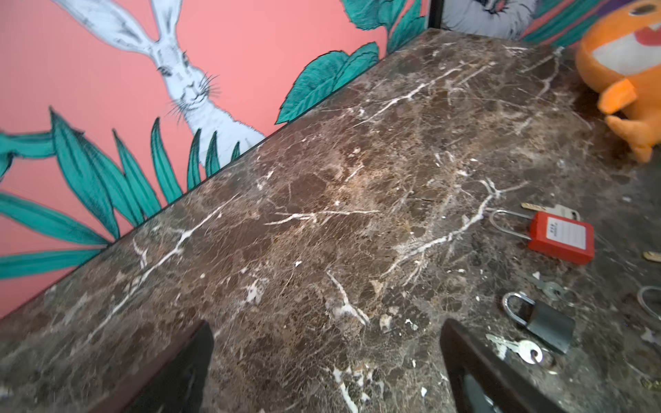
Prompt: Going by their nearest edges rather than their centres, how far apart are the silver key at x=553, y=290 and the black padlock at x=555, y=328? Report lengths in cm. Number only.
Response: 1.7

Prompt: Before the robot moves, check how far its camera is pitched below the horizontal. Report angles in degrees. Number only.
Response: 52

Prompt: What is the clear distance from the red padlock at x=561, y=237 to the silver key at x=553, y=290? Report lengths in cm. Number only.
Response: 2.4

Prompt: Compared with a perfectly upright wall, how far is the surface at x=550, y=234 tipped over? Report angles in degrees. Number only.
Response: 88

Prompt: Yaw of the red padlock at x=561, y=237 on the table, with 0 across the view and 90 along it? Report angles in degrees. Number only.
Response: 26

